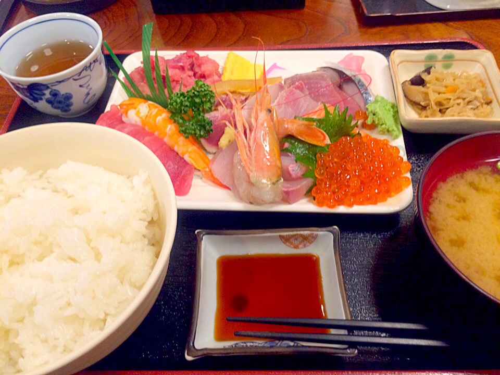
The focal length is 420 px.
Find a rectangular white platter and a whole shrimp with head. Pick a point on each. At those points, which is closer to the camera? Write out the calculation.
Rectangular white platter: at (289, 66), depth ≈ 42.8 cm
Whole shrimp with head: at (258, 152), depth ≈ 34.6 cm
Depths: 34.6 < 42.8
Answer: whole shrimp with head
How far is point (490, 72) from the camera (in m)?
0.39
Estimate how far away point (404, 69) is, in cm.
40.9
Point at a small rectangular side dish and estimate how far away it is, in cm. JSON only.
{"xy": [267, 283], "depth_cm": 29.3}
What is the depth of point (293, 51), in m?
0.43
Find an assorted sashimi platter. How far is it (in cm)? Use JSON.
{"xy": [269, 130], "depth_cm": 36.1}
